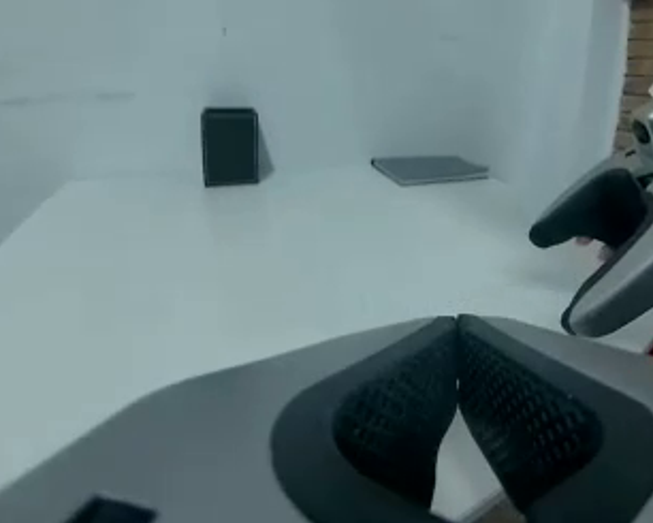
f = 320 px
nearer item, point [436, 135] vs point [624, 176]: point [624, 176]
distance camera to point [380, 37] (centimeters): 57
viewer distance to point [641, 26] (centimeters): 46
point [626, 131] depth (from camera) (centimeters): 65
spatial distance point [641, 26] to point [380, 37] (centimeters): 84
